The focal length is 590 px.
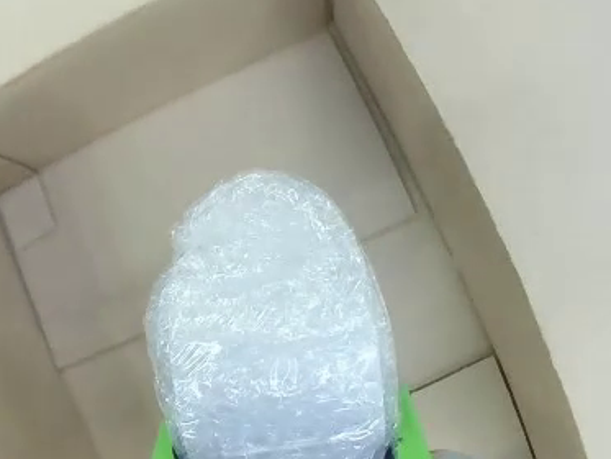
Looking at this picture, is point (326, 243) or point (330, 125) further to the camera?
point (330, 125)

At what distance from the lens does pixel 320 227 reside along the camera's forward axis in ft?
0.439

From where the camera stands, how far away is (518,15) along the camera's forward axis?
0.773ft

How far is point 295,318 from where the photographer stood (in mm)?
121

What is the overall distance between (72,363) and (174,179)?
0.131 meters

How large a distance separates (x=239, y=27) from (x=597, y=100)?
18.1 cm

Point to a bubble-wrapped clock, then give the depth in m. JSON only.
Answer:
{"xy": [267, 335], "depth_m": 0.120}

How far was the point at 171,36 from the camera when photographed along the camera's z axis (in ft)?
0.926

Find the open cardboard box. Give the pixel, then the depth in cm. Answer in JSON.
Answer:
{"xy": [217, 153], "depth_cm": 34.5}

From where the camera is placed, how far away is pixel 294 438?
4.72 inches

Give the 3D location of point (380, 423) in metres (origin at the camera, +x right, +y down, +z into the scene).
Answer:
(0.017, 0.042, 0.123)

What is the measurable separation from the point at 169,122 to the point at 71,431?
19.8cm

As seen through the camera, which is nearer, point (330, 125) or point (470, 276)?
point (470, 276)

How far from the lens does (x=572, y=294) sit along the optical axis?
8.94 inches

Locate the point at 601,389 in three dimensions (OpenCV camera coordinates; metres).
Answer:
(0.127, 0.065, 0.223)

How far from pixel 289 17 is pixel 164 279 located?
0.745 ft

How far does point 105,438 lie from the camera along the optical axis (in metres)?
0.339

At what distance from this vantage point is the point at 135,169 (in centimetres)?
34.8

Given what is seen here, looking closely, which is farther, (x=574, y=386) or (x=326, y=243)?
(x=574, y=386)
